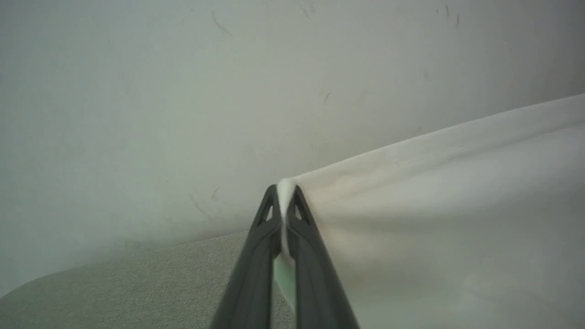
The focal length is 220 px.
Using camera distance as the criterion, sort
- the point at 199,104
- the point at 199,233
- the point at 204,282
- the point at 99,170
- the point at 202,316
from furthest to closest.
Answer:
the point at 199,233
the point at 99,170
the point at 199,104
the point at 204,282
the point at 202,316

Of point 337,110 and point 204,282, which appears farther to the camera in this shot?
point 337,110

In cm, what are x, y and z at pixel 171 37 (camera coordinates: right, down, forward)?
(-12.8, -13.4, 24.0)

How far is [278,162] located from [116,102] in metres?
0.22

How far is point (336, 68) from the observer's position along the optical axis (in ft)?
0.91

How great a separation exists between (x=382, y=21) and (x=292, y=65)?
0.375 feet

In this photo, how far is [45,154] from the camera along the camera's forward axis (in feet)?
0.98

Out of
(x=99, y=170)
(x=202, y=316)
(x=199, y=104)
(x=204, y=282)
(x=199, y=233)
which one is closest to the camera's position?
(x=202, y=316)

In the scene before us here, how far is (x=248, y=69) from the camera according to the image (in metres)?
0.27

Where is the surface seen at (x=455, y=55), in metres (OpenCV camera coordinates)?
(0.216, -0.138, 0.282)

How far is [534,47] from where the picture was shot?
0.28 m

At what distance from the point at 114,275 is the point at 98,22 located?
0.29 m

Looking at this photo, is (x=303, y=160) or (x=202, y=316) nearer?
(x=202, y=316)

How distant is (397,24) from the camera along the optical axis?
25.5 cm

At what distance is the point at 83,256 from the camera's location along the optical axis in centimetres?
42.3

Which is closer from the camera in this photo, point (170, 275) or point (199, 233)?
point (170, 275)

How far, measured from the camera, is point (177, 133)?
0.30m

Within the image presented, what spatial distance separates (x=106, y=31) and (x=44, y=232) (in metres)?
0.39

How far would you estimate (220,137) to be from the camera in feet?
1.03

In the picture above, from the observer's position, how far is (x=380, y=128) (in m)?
0.33

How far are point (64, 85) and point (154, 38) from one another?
127 millimetres

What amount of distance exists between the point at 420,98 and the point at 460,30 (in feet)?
0.30

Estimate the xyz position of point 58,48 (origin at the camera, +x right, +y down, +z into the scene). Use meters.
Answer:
(-0.252, -0.123, 0.231)
